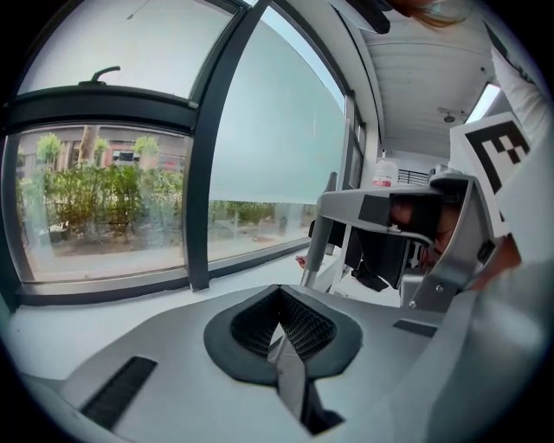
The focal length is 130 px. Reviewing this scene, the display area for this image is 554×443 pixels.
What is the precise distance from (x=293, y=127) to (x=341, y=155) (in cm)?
96.1

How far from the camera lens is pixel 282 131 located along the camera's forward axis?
69.7cm

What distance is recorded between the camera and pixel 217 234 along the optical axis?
1.928ft

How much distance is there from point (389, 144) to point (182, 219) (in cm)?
408.5

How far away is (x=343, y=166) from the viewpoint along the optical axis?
1.459 m

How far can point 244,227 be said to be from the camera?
0.695 meters

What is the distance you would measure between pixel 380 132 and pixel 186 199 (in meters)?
3.541

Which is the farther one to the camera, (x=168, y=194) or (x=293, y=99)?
(x=293, y=99)

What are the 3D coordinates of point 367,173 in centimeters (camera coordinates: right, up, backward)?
(154.9, 85.4, -199.5)

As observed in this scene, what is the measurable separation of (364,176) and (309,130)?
173.1cm

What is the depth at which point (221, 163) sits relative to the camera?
1.656 feet

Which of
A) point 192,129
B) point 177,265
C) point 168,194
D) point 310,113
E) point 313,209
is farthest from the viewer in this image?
point 313,209

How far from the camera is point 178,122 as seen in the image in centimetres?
29.2

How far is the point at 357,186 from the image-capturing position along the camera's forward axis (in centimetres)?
204.3

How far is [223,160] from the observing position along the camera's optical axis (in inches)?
20.02

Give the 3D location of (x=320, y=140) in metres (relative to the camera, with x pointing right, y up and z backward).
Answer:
(0.358, 0.710, -1.014)

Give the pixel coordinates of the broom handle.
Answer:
(293,376)

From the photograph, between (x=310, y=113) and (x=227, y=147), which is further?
(x=310, y=113)
